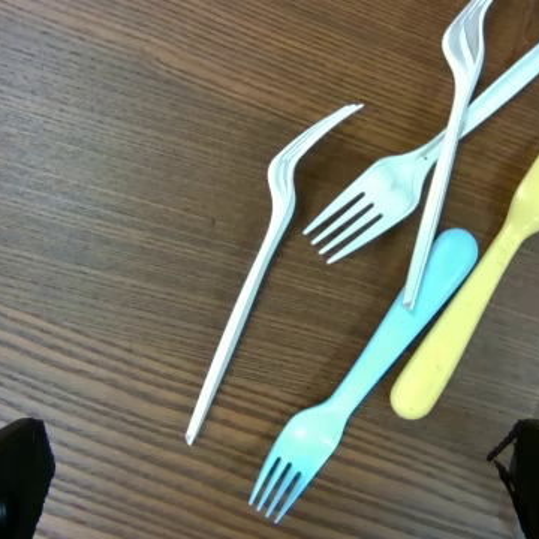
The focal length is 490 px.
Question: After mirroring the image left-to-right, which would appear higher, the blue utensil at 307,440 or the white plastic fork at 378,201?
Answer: the white plastic fork

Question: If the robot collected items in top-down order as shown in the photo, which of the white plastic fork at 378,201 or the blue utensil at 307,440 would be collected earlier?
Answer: the white plastic fork

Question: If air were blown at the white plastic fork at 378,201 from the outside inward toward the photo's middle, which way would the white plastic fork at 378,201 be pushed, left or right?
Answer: left

